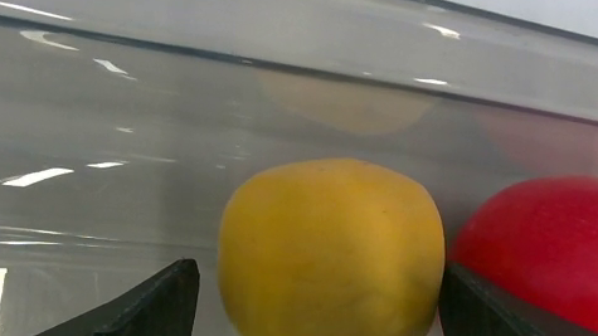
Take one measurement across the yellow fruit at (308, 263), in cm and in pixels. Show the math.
Real size ~ 5.9 cm
Endpoints: (218, 263), (443, 263)
Size in pixels = 443 - 218 = 225 px
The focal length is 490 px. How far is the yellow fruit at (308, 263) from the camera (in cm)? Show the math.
Distance = focal length * real size / size in pixels = 490 * 5.9 / 225 = 12.8 cm
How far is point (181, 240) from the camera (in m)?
0.164
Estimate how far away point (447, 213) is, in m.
0.190
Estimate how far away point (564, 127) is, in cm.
20.4
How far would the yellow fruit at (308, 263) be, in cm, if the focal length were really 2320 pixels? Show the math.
Distance = focal length * real size / size in pixels = 2320 * 5.9 / 225 = 60.8 cm
